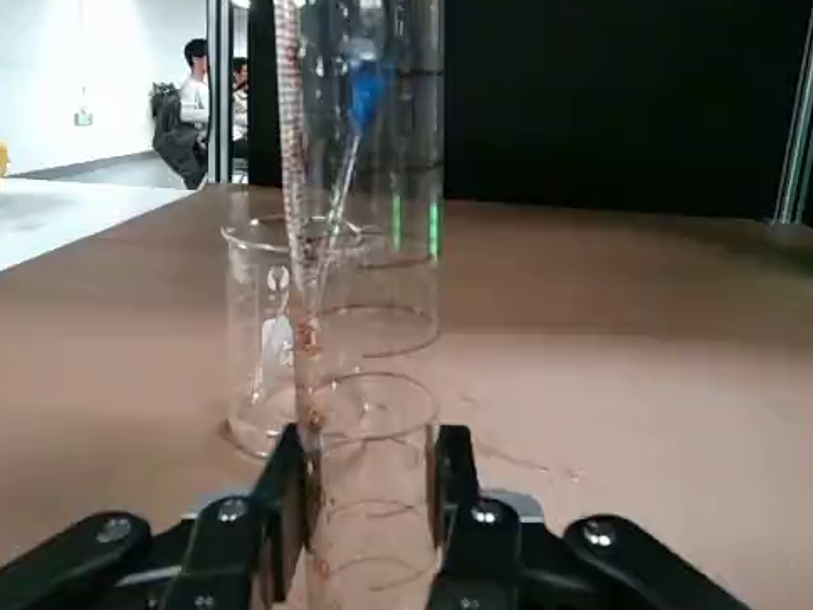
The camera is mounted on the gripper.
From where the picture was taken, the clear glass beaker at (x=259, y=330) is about 34.3cm away.
